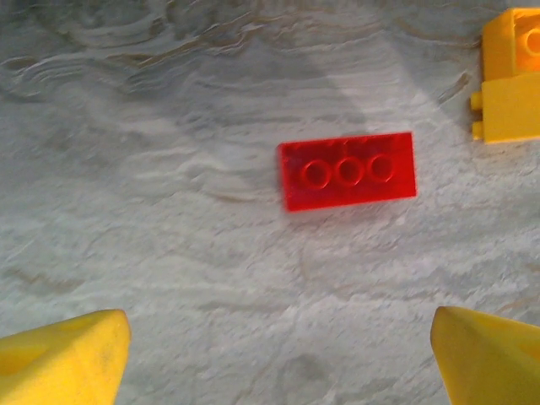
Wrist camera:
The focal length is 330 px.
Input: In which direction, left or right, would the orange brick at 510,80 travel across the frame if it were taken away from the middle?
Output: right
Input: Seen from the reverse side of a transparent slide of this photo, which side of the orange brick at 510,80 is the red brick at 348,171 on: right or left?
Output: right
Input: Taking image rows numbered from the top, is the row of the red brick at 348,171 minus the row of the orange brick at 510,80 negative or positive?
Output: positive
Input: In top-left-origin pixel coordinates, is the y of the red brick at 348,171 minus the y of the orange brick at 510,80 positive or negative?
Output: positive
